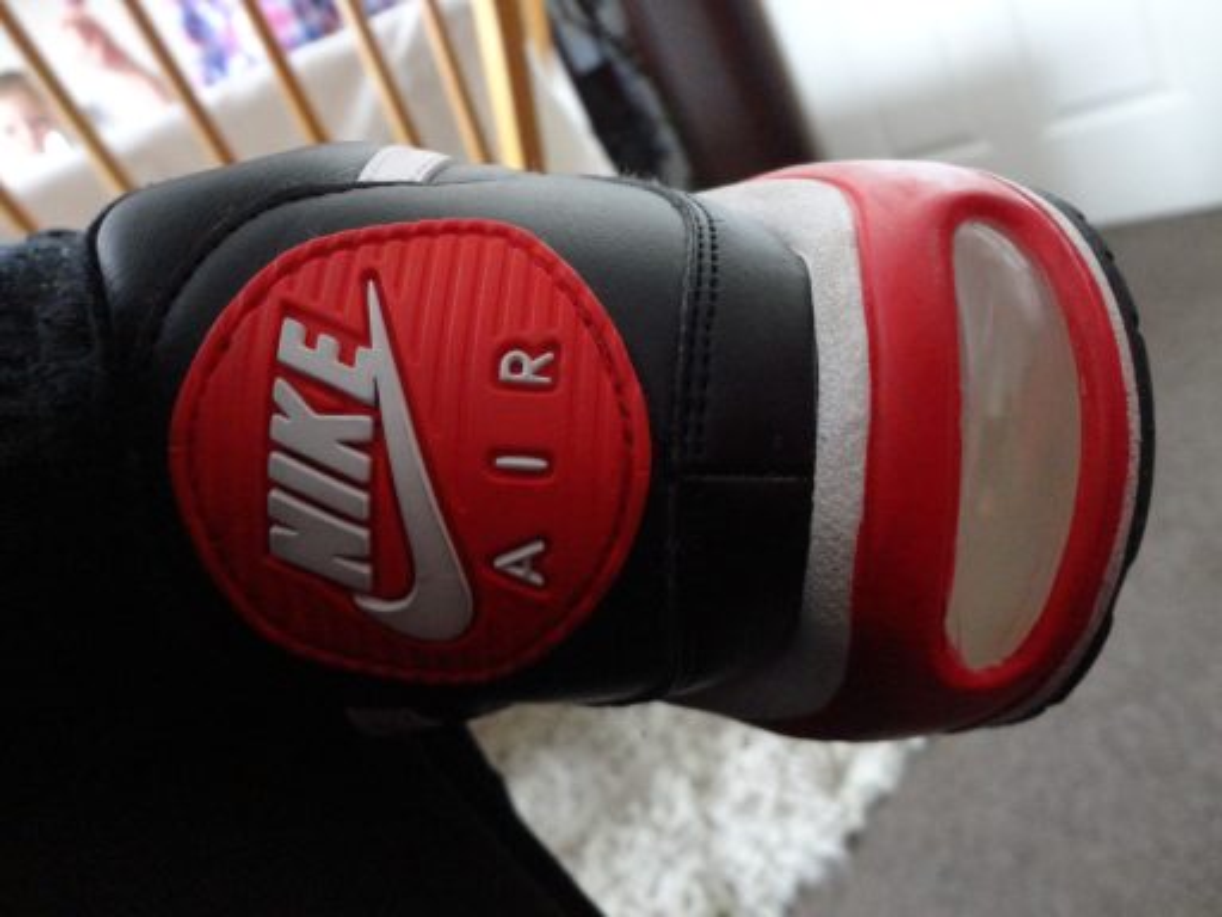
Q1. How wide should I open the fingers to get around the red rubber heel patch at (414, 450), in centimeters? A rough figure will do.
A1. That'd be about 6 centimeters.

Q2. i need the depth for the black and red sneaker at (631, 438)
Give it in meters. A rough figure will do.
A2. Roughly 0.24 meters.

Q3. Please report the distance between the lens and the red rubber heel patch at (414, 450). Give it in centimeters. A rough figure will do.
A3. It's roughly 23 centimeters from the lens.

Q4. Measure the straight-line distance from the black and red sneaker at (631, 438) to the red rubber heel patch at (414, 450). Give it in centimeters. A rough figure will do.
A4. That's roughly 3 centimeters.

